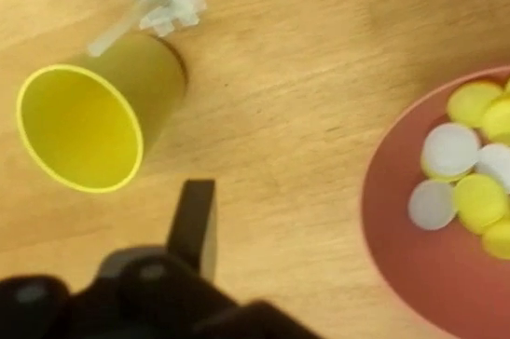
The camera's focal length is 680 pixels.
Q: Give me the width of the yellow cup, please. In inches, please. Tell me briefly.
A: The yellow cup is approximately 3.9 in in width.
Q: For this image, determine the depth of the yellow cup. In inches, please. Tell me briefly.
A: From the viewpoint of this photo, the yellow cup is 16.3 in away.
